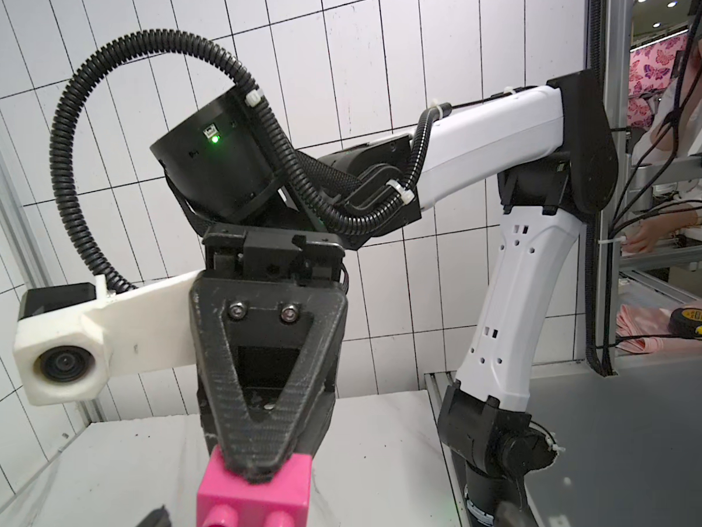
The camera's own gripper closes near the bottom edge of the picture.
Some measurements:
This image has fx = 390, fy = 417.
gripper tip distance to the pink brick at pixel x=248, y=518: 2.5 cm
